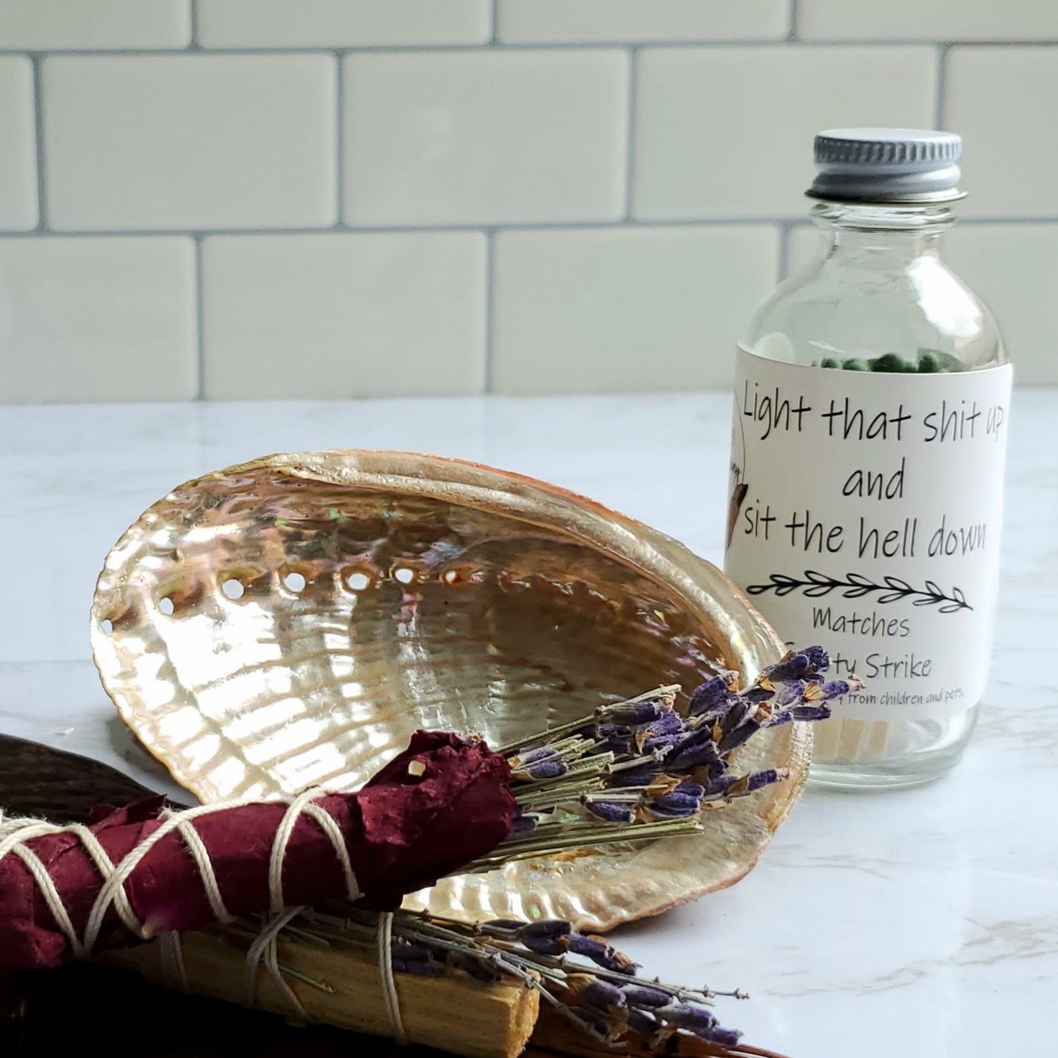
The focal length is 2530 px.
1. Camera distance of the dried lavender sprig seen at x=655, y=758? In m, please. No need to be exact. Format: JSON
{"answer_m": 0.36}
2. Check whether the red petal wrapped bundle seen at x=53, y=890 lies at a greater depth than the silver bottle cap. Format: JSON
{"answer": false}
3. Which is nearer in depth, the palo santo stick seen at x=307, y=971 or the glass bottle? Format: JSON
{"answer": "palo santo stick"}
